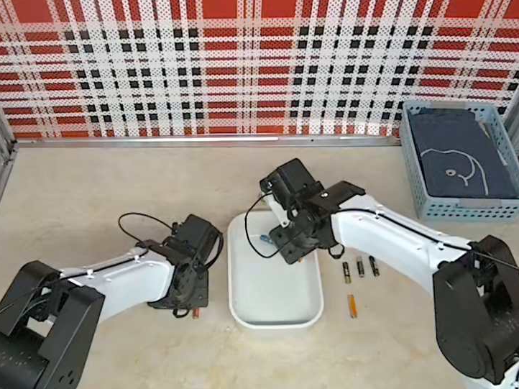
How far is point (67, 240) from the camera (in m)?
1.071
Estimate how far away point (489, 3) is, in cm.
101.7
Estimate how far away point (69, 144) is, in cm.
127.8
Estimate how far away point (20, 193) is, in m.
1.156
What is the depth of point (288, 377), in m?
0.884
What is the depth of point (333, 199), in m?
0.712
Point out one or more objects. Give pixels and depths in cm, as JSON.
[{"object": "dark blue cloth in basket", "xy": [458, 157], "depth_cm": 108.5}]
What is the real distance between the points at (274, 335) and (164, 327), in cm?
19.6
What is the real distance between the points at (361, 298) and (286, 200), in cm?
32.9
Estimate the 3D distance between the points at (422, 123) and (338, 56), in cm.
25.2
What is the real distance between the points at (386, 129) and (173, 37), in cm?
55.8
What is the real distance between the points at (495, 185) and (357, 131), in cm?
34.6
